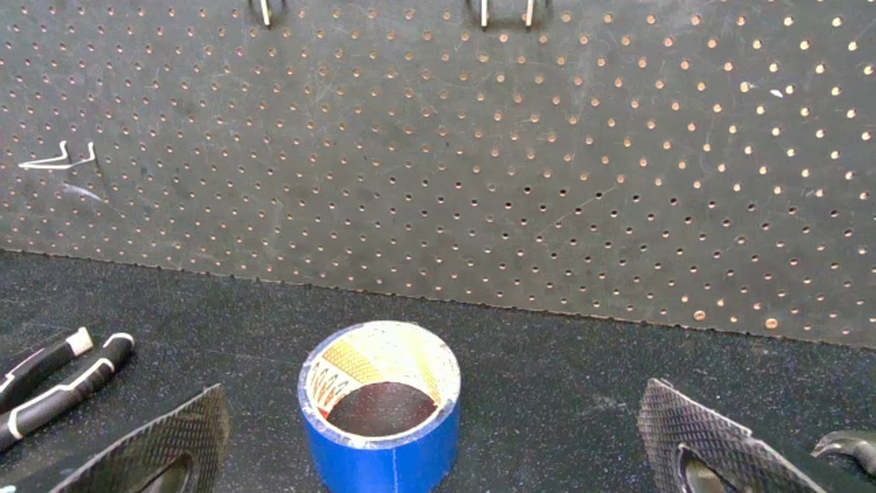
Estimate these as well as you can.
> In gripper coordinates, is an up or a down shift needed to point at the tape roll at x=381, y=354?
down
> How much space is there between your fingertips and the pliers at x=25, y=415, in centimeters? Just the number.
29.9
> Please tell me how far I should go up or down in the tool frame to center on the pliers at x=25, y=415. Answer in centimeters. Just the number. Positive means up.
-13.6
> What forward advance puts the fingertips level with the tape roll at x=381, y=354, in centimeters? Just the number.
14.2
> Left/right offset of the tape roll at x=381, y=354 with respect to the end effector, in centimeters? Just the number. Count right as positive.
-3.7
